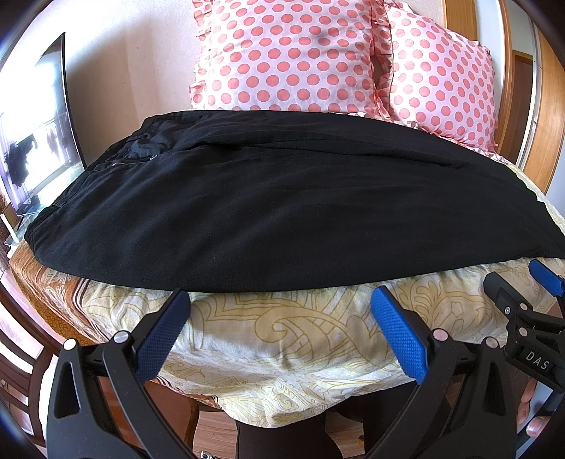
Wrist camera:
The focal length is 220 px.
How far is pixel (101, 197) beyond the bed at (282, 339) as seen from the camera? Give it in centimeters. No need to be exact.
9 centimeters

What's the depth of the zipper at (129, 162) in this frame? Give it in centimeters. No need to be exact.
26 centimeters

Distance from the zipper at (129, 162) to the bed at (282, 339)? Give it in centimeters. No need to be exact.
33 centimeters

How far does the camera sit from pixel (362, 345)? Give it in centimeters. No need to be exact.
10 centimeters

